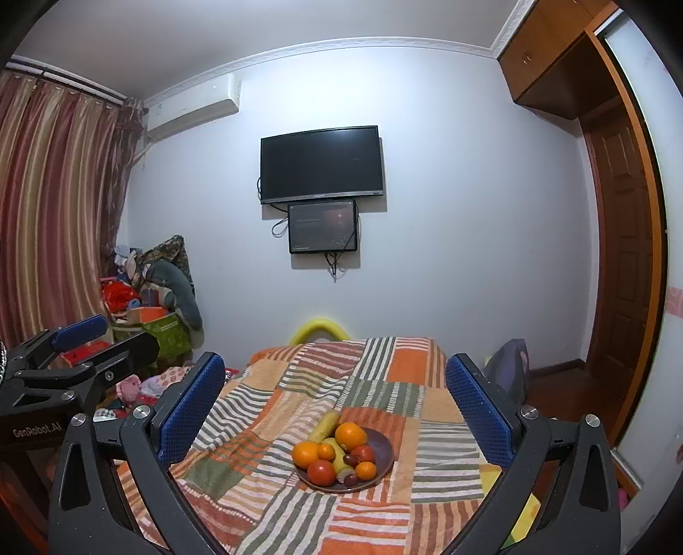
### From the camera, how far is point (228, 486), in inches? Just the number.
13.5

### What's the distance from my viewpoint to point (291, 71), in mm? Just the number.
1411

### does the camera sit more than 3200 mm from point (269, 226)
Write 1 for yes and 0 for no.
0

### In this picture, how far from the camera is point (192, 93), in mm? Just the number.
1379

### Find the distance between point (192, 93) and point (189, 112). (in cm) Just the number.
17.7

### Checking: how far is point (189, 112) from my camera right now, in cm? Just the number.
140.8

